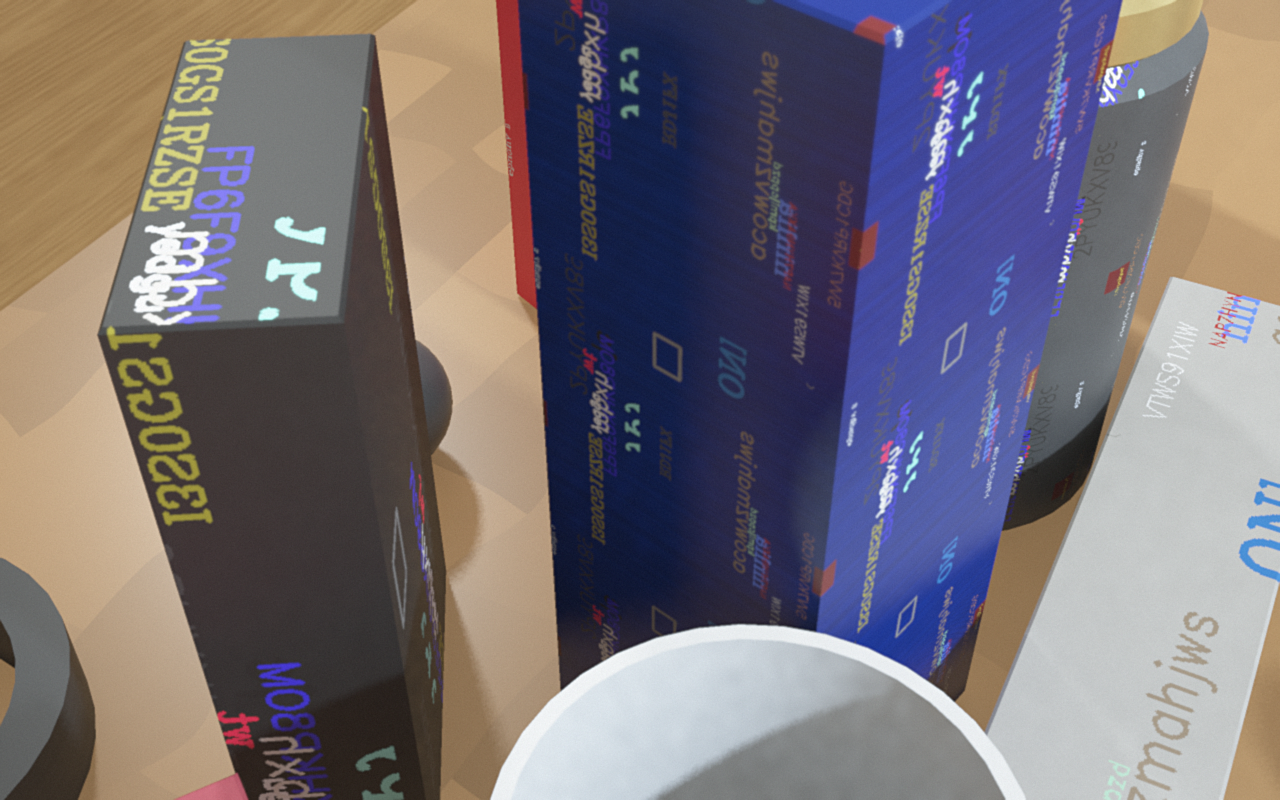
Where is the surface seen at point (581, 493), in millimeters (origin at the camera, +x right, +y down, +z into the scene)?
(-11, 18, 294)

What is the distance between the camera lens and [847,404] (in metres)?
0.230

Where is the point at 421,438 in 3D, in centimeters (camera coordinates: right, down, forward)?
(-4.9, 0.9, 34.0)

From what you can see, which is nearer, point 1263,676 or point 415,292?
point 1263,676

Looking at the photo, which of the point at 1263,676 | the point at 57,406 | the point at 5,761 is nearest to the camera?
the point at 5,761

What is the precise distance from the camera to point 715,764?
0.931 ft

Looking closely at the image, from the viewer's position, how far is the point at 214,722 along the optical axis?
0.357 m

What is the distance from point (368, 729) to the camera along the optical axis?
0.292 metres

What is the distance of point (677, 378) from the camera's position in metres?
0.254

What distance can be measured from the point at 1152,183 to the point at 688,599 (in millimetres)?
141

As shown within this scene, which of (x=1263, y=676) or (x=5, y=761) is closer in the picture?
(x=5, y=761)

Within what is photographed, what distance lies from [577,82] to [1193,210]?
0.339m

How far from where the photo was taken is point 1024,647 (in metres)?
0.325

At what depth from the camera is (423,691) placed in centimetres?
31.5

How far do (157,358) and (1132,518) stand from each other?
0.227 metres

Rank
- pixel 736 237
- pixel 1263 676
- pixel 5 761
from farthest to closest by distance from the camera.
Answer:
pixel 1263 676 → pixel 5 761 → pixel 736 237

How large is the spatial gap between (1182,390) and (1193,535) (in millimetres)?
51

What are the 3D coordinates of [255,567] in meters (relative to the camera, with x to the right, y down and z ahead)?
(-0.065, 0.028, 0.259)

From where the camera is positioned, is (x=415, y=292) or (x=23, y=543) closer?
(x=23, y=543)

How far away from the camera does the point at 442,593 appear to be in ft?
1.231

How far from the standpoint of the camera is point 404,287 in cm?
31.9

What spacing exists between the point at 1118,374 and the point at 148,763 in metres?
0.286

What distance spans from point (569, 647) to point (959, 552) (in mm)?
86
